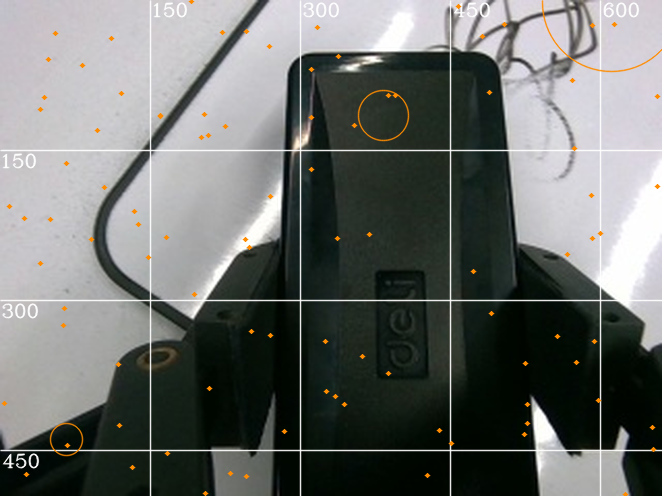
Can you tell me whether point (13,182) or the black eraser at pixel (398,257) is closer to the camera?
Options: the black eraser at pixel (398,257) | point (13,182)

the black eraser at pixel (398,257)

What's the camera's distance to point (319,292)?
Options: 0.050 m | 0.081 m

0.081 m

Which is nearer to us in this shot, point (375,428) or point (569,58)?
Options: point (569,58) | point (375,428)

point (375,428)

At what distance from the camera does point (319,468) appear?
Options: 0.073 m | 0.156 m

0.073 m

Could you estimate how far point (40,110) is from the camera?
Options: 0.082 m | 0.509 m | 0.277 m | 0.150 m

0.150 m

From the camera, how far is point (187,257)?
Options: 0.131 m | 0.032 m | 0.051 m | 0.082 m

0.131 m

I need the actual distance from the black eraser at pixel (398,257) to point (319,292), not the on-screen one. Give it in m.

0.016 m

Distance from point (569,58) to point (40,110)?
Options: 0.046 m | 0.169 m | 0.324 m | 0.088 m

0.169 m

